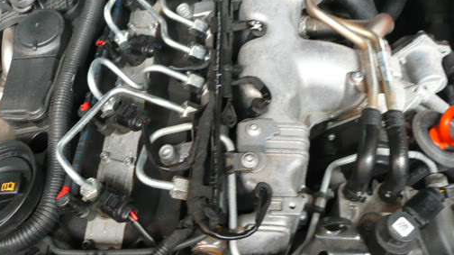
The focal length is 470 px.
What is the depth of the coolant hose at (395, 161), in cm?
40.5
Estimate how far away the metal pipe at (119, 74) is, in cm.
46.0
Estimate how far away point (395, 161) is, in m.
0.393
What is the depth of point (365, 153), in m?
0.460
